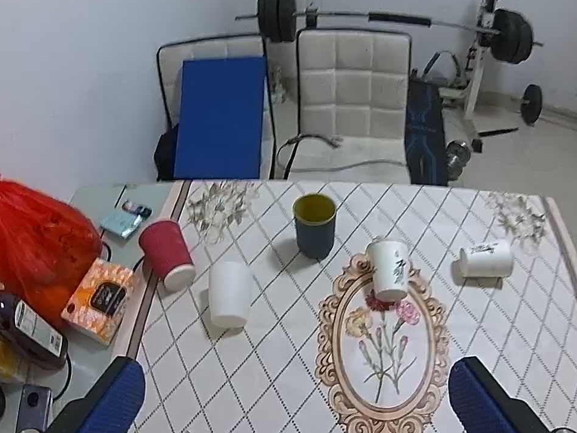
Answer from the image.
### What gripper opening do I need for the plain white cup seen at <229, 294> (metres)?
around 0.068 m

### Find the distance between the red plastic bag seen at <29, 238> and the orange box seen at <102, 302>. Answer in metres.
around 0.178 m

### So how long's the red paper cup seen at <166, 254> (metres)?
around 0.128 m

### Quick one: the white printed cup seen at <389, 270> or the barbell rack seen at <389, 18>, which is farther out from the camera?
the barbell rack

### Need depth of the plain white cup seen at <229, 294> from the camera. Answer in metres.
around 0.560 m

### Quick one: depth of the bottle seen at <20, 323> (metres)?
around 0.445 m

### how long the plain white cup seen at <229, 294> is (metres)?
around 0.106 m

